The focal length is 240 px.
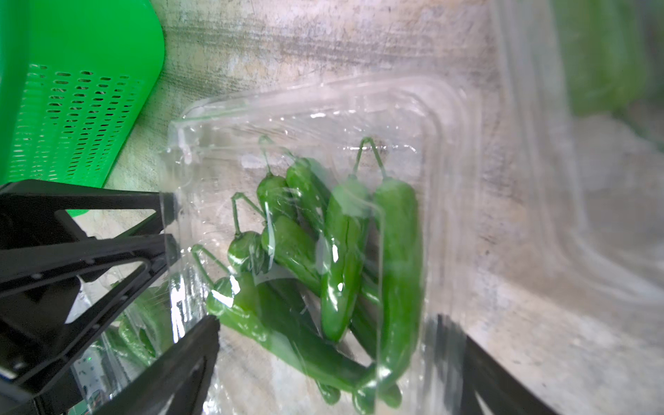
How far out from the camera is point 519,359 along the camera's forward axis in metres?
0.119

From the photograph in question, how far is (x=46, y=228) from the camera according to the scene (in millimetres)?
121

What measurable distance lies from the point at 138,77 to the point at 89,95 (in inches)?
1.46

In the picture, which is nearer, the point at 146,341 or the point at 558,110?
the point at 558,110

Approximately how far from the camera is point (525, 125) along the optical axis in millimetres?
104

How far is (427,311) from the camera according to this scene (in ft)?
0.438

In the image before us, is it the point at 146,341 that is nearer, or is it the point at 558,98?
the point at 558,98

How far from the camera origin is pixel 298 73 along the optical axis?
147mm

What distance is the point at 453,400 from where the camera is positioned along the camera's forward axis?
8.6 centimetres

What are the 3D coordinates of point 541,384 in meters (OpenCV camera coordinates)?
(0.098, 0.077, 0.116)

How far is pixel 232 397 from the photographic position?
9.14 inches

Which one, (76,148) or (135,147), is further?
(135,147)

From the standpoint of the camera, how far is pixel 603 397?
10.7 centimetres

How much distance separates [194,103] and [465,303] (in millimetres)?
237

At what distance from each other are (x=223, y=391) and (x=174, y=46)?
0.306 metres

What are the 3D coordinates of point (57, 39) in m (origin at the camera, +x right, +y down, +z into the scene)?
(-0.165, -0.094, 0.131)

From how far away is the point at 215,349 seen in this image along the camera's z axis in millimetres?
96

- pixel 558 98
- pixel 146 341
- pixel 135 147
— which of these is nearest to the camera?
pixel 558 98

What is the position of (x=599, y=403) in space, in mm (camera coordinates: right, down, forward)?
(114, 78, 108)

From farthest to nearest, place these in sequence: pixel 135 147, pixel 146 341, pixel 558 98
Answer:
pixel 135 147 > pixel 146 341 > pixel 558 98

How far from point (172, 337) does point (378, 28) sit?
0.859 ft

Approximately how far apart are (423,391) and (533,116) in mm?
135
